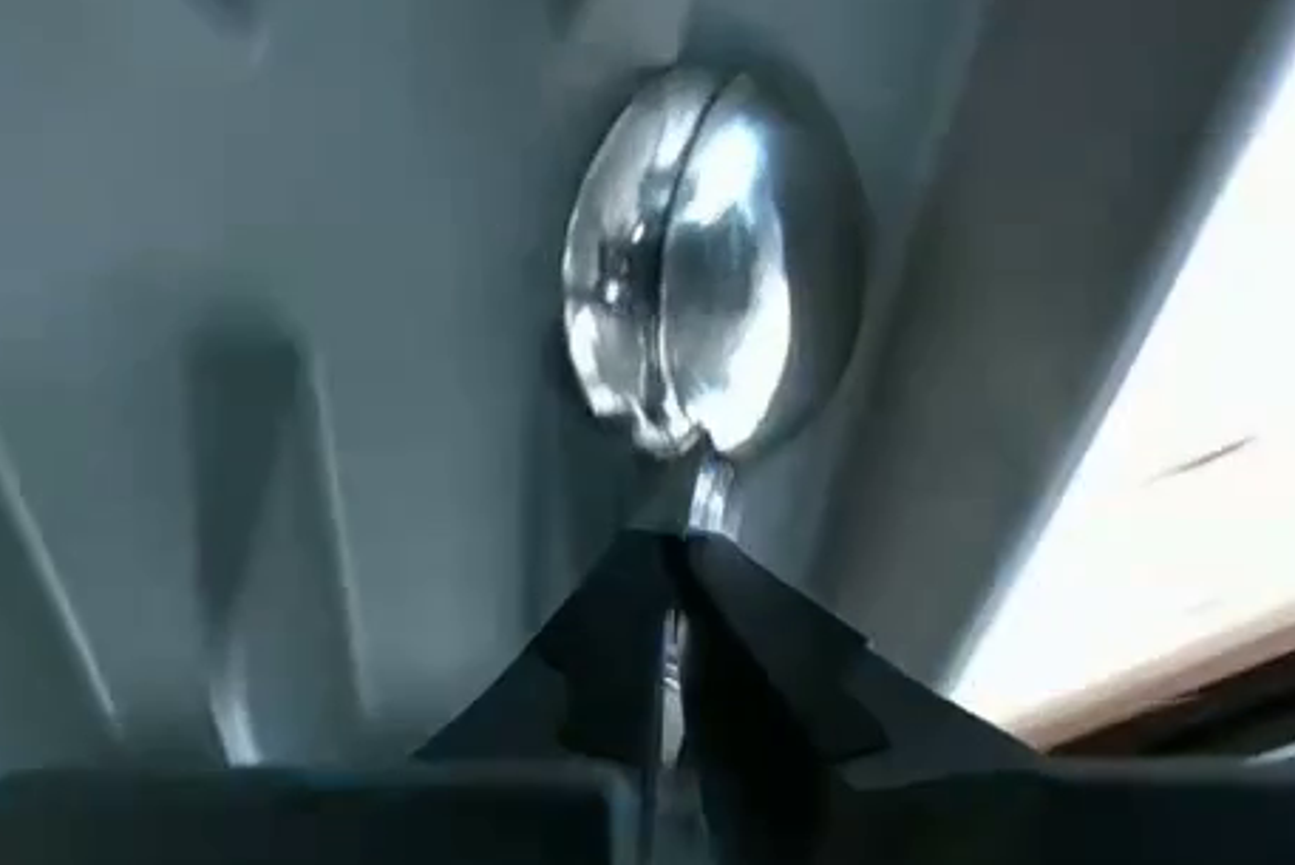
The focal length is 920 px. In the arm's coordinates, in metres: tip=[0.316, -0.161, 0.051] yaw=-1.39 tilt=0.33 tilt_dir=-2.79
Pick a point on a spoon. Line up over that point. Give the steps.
Spoon: at (678, 290)
Going straight down, the gripper lands at: (638, 347)
Gap right in the picture ≈ 0.006 m
Gap up in the picture ≈ 0.010 m
Picture right, in the arm's axes = (cos(yaw), sin(yaw)) = (cos(-1.39), sin(-1.39)) = (0.180, -0.984)
Picture up, in the arm's axes = (-sin(yaw), cos(yaw)) = (0.984, 0.180)
Move = gap right × picture right + gap up × picture up = 0.006 × (0.180, -0.984) + 0.010 × (0.984, 0.180) = (0.011, -0.004) m
New position = tip + move = (0.316, -0.161) + (0.011, -0.004) = (0.327, -0.165) m
Length of the move = √(0.011² + (-0.004)²) = 0.012 m
Already lined up (within 0.02 m)? 0.012 < 0.02, so yes
